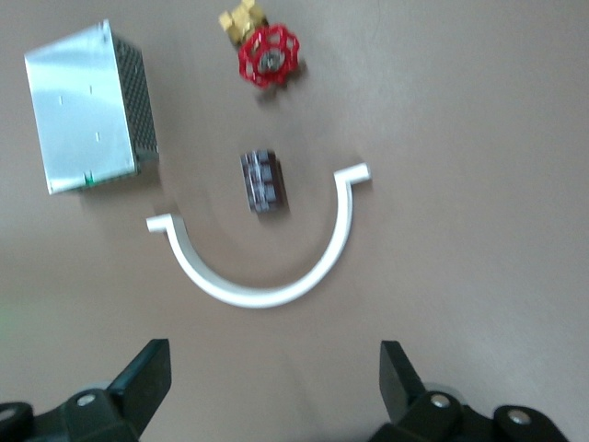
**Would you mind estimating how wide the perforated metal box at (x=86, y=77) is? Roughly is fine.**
About 10 centimetres

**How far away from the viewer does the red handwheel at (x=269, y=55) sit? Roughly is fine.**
About 27 centimetres

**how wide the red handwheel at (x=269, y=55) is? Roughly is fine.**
About 5 centimetres

